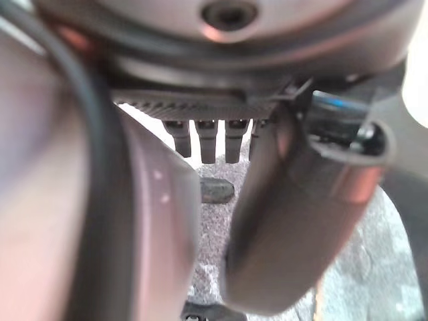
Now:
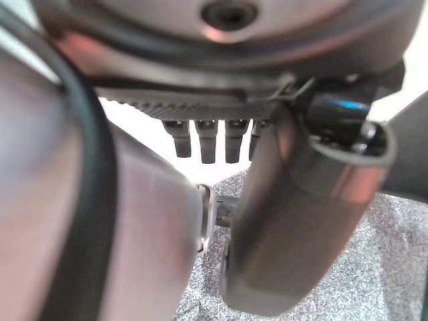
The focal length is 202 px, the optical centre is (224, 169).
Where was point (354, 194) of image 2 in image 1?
on the gripper
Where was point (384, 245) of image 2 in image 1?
hidden
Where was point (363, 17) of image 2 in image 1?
on the gripper
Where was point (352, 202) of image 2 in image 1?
on the gripper
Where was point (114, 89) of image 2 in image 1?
on the gripper
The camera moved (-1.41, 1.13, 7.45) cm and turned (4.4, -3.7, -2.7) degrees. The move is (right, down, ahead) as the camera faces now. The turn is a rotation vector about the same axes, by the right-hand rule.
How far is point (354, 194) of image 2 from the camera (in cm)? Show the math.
In image 1: it moves with the camera, so can't triangulate
Depth by eye ≈ 6.0 cm
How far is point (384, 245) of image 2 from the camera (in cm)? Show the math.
In image 1: hidden, so can't triangulate
Depth by eye ≈ 46.8 cm
